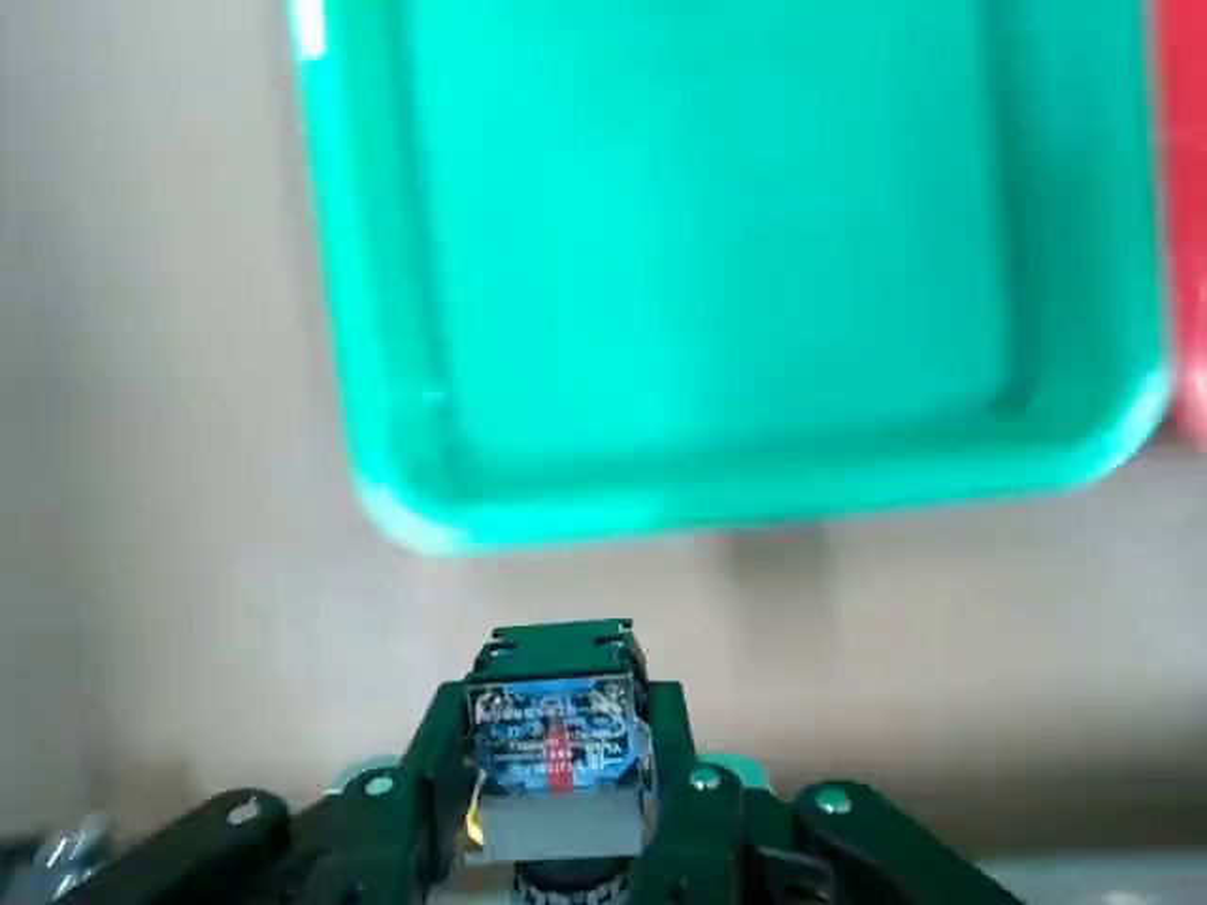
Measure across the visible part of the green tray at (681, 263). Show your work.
Actual size: about 26.5 cm
Edges: (327, 277), (1157, 235)
Apparent size = sqrt((1157 - 327)^2 + (277 - 235)^2) = 831 px
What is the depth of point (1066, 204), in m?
0.236
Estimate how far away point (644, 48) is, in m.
0.260
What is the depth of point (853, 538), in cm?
26.6
